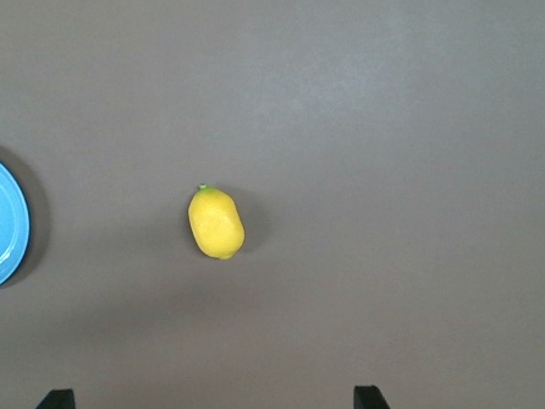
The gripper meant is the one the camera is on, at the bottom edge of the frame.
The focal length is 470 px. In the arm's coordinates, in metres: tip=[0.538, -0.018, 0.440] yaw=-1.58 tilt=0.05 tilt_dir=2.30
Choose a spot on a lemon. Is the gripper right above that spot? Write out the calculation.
Lemon: at (215, 224)
Where the gripper would land: (249, 215)
Error right in the image ≈ -0.037 m
Error up in the image ≈ -0.001 m
Image right, in the arm's axes = (cos(yaw), sin(yaw)) = (cos(-1.58), sin(-1.58)) = (-0.009, -1.000)
Image up, in the arm's axes = (-sin(yaw), cos(yaw)) = (1.000, -0.009)
Move = error right * image right + error up * image up = -0.037 * (-0.009, -1.000) + (-0.001) * (1.000, -0.009) = (-0.001, 0.037) m
Target = tip + move = (0.538, -0.018) + (-0.001, 0.037) = (0.537, 0.019) m
Distance to move = sqrt((-0.001)^2 + 0.037^2) = 0.037 m
Lined up (within 0.02 m)? 0.037 >= 0.02, so no
